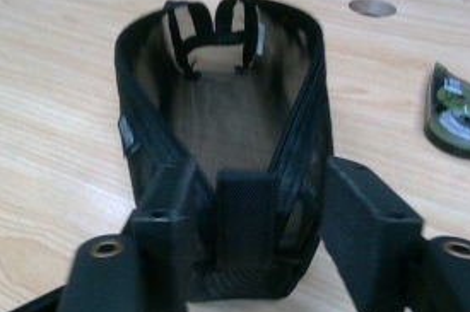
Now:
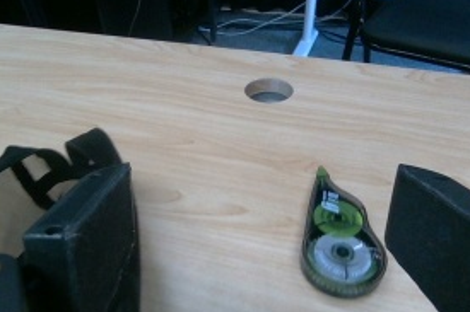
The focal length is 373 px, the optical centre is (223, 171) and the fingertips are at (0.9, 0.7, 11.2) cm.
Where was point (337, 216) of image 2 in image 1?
[460, 97]
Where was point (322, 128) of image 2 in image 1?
[429, 40]
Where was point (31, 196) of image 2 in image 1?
[175, 56]
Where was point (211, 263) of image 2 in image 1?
[340, 125]
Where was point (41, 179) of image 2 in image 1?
[186, 41]
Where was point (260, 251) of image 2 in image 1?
[384, 121]
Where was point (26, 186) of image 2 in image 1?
[175, 44]
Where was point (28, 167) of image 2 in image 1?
[178, 21]
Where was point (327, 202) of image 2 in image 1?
[449, 86]
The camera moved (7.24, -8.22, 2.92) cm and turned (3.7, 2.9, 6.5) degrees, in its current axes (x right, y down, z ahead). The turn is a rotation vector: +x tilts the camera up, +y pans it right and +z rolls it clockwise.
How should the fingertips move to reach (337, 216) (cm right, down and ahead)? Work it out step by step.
In image 1: (460, 97)
Lens distortion: small
Without the rotation = (460, 97) rotated by (-3.7, -2.9, -6.5) degrees = (424, 99)
Parallax in y = 99 - 216 = -117 px
Pixels from centre = 99 - 171 = -72 px
Depth = (focal length * move down - pixels from centre * move ahead) / parallax = (373 * (-8.22) - (-72) * 2.92) / (-117) = (-3066.06 - (-210.24)) / (-117) = -2855.82 / (-117) = 24.4 cm
Right of the camera = (x - centre x) * depth / focal length = (337 - 223) * 24.4 / 373 = 7.5 cm
Down from the camera = (y - centre y) * depth / focal length = (216 - 171) * 24.4 / 373 = 2.9 cm
From the fingertips = (right, down, depth) - fingertips = (7.5, 2.9, 24.4) - (0.9, 0.7, 11.2) = (6.6, 2.2, 13.2) cm
Would the fingertips close on that exact spot? no
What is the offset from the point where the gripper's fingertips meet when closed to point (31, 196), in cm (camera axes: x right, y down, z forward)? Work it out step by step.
In image 1: (175, 56)
Lens distortion: small
Without the rotation = (175, 56) rotated by (-3.7, -2.9, -6.5) degrees = (145, 88)
Parallax in x = 145 - 31 = 114 px
Pixels from centre = 145 - 223 = -78 px
Depth = (focal length * move right - pixels from centre * move ahead) / parallax = (373 * 7.24 - (-78) * 2.92) / 114 = (2700.52 - (-227.76)) / 114 = 2928.28 / 114 = 25.7 cm
Right of the camera = (x - centre x) * depth / focal length = (31 - 223) * 25.7 / 373 = -13.2 cm
Down from the camera = (y - centre y) * depth / focal length = (196 - 171) * 25.7 / 373 = 1.7 cm
From the fingertips = (right, down, depth) - fingertips = (-13.2, 1.7, 25.7) - (0.9, 0.7, 11.2) = (-14.1, 1.0, 14.5) cm
Would the fingertips close on that exact spot? no
